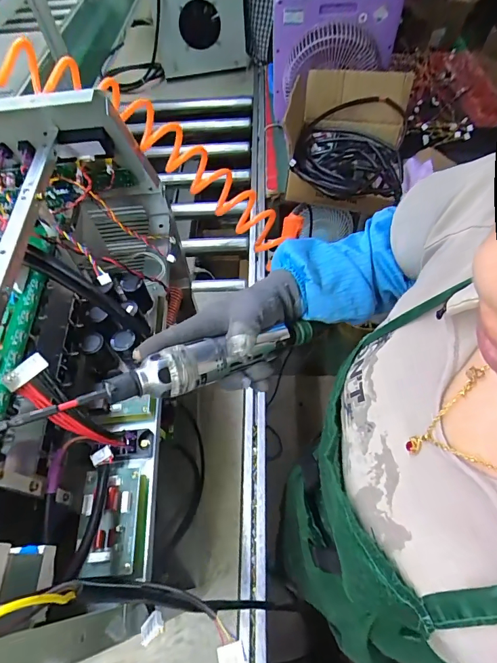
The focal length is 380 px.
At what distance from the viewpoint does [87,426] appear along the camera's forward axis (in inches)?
14.18

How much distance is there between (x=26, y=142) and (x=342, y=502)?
545 millimetres

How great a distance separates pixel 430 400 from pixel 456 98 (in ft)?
4.353

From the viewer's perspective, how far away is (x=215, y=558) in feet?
2.050

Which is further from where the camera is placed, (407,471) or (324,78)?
(324,78)

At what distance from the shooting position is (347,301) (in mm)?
400

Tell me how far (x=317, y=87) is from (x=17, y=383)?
99.5 cm

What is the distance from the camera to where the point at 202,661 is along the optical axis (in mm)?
550

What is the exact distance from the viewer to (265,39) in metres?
1.425

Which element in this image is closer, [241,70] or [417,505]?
[417,505]

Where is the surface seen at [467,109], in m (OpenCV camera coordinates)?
(0.657, -0.665, 1.133)

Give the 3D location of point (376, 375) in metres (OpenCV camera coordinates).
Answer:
(0.099, 0.034, 0.294)

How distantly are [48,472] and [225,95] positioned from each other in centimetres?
145.8

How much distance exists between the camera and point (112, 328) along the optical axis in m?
0.463

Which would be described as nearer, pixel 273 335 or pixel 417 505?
pixel 417 505

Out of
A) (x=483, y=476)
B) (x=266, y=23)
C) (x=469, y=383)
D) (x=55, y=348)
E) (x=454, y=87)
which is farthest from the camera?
(x=266, y=23)

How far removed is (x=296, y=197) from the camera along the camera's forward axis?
1009 mm

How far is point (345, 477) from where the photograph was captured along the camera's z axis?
0.292m

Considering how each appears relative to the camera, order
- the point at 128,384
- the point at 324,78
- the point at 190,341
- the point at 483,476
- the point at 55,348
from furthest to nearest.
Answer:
the point at 324,78, the point at 55,348, the point at 190,341, the point at 128,384, the point at 483,476

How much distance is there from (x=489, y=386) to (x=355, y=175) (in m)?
0.872

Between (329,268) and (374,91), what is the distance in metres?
0.824

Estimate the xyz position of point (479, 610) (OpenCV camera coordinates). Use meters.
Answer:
(0.118, 0.143, 0.193)

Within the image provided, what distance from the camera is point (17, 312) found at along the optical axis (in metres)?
0.373
